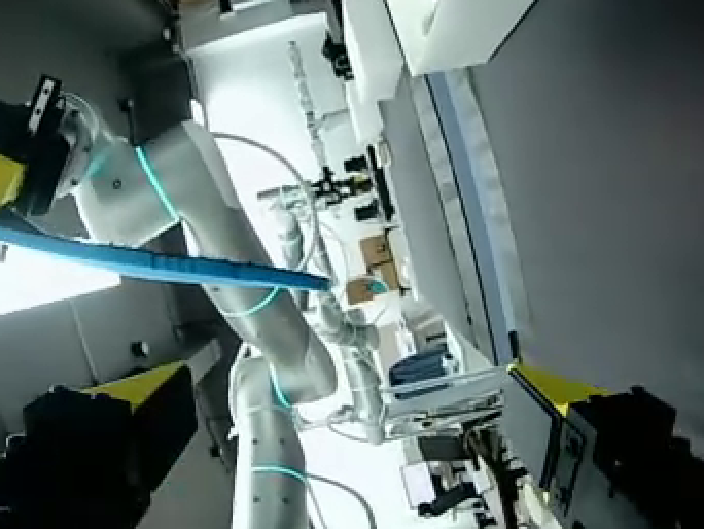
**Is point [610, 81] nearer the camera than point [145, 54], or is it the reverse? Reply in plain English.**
Pretty sure it's point [610, 81].

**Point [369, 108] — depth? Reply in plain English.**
That's 7.5 feet.

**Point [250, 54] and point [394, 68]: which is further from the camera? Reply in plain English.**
Point [250, 54] is further.

